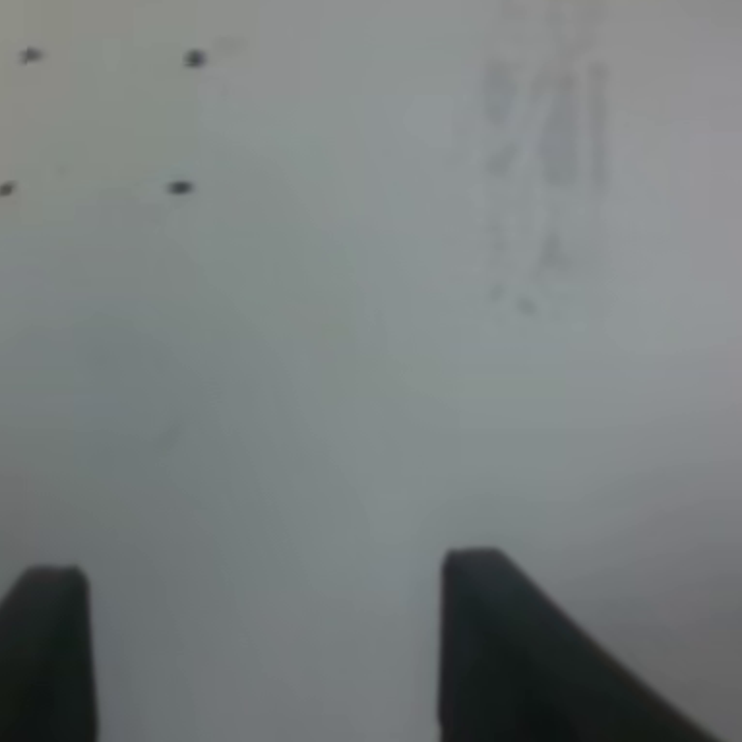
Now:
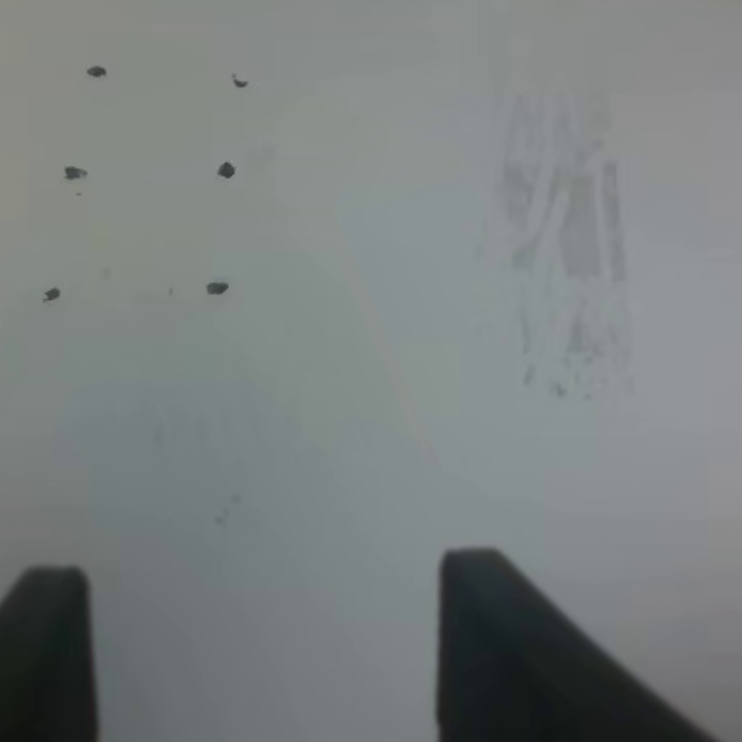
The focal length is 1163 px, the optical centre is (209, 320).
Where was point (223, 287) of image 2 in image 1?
[186, 187]
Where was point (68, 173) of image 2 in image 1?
[27, 55]
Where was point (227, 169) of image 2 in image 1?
[195, 57]
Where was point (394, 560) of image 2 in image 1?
[351, 484]
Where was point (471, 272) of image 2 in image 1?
[448, 178]
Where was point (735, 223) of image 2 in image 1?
[728, 134]
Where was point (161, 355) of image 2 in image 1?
[118, 259]
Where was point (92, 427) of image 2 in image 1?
[43, 333]
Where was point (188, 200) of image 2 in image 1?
[153, 90]
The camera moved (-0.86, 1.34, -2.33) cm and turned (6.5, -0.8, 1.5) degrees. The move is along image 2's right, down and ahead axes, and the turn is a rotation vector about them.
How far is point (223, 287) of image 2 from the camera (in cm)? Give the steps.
Match in image 1: (186, 187)
Lens distortion: small
Without the rotation = (186, 187) rotated by (-6.5, 0.8, -1.5) degrees = (201, 320)
Shift in y = 320 − 287 = 33 px
Pixels from centre = 320 − 320 = 0 px
Depth = (focal length × move down − pixels from centre × move ahead) / shift = (1163 × 1.34 − 0 × (-2.33)) / 33 = (1558.42 − 0) / 33 = 1558.42 / 33 = 47.2 cm
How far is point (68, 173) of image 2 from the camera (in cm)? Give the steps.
Match in image 1: (27, 55)
Lens distortion: small
Without the rotation = (27, 55) rotated by (-6.5, 0.8, -1.5) degrees = (42, 196)
Shift in x = 42 − 68 = -26 px
Pixels from centre = 42 − 209 = -167 px
Depth = (focal length × move right − pixels from centre × move ahead) / shift = (1163 × (-0.86) − (-167) × (-2.33)) / (-26) = (-1000.18 − 389.11) / (-26) = -1389.29 / (-26) = 53.4 cm
